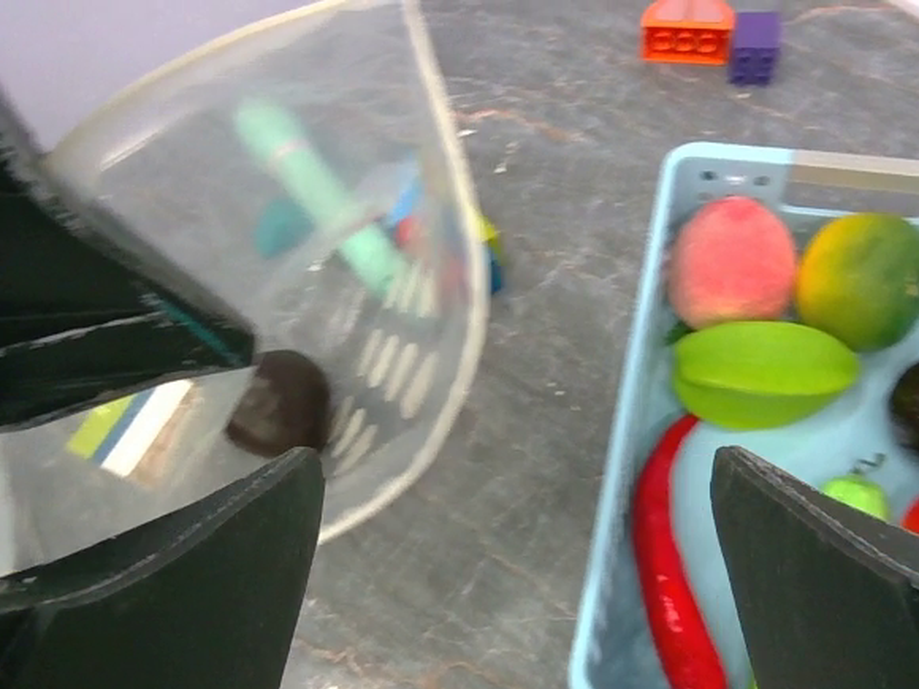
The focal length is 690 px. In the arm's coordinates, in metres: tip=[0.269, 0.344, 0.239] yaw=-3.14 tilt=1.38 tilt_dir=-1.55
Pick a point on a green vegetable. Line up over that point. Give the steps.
Green vegetable: pixel (761, 373)
Where the gripper would land: (563, 626)
Error right in the picture ≈ 0.105 m
Error up in the picture ≈ 0.112 m
Picture right, in the arm's axes = (cos(yaw), sin(yaw)) = (cos(-3.14), sin(-3.14)) = (-1.000, -0.002)
Picture up, in the arm's axes = (-sin(yaw), cos(yaw)) = (0.002, -1.000)
Move = error right · picture right + error up · picture up = 0.105 · (-1.000, -0.002) + 0.112 · (0.002, -1.000) = (-0.105, -0.112) m
New position = tip + move = (0.269, 0.344) + (-0.105, -0.112) = (0.164, 0.232) m
Length of the move = √((-0.105)² + (-0.112)²) = 0.154 m
Lined up before the move (within 0.02 m)? 0.154 ≥ 0.02, so no
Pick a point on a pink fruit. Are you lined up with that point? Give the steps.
Pink fruit: pixel (734, 254)
Where the gripper would land: (563, 626)
Error right in the picture ≈ 0.097 m
Error up in the picture ≈ 0.172 m
Picture right, in the arm's axes = (cos(yaw), sin(yaw)) = (cos(-3.14), sin(-3.14)) = (-1.000, -0.002)
Picture up, in the arm's axes = (-sin(yaw), cos(yaw)) = (0.002, -1.000)
Move = error right · picture right + error up · picture up = 0.097 · (-1.000, -0.002) + 0.172 · (0.002, -1.000) = (-0.097, -0.172) m
New position = tip + move = (0.269, 0.344) + (-0.097, -0.172) = (0.172, 0.172) m
Length of the move = √((-0.097)² + (-0.172)²) = 0.197 m
Lined up (within 0.02 m)? 0.197 ≥ 0.02, so no
